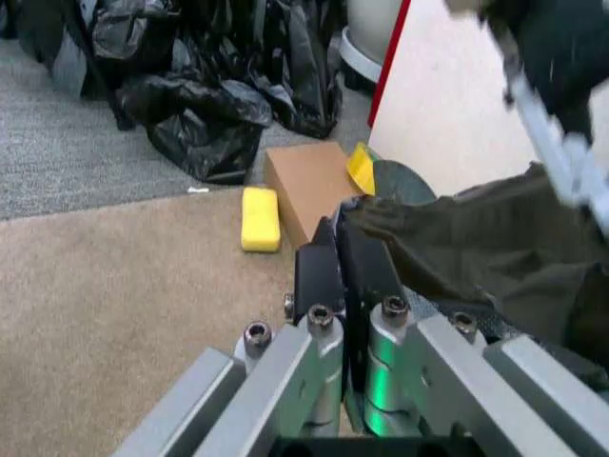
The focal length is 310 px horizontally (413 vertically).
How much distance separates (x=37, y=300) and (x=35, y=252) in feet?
0.233

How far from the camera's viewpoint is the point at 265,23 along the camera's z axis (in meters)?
0.825

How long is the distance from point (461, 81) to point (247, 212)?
0.409 m

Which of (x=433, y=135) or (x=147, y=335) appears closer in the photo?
(x=147, y=335)

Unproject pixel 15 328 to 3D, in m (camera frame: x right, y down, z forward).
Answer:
(-0.359, 0.094, 0.385)

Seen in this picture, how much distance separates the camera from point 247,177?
0.650 meters

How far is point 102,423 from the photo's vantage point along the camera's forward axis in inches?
13.58

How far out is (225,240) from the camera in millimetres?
535

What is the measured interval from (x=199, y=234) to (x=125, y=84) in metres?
0.307

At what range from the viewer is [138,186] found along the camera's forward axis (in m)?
0.575

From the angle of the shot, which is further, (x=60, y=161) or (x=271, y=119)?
(x=271, y=119)

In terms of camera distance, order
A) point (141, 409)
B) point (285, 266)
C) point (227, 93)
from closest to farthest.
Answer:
1. point (141, 409)
2. point (285, 266)
3. point (227, 93)

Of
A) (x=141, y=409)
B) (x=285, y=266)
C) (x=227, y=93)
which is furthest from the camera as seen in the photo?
(x=227, y=93)

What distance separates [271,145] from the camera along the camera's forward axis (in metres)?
0.751

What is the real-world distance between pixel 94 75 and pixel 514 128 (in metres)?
0.761

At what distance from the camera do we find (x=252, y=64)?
32.79 inches

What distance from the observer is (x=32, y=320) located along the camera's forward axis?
15.57 inches

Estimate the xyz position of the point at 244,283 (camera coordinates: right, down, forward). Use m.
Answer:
(-0.090, 0.064, 0.493)

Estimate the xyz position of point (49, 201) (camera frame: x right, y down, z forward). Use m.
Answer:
(-0.428, -0.036, 0.520)

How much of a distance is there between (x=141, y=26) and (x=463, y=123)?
24.62 inches

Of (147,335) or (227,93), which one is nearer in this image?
(147,335)

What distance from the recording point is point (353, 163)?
625 mm

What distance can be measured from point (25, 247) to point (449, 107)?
0.711m
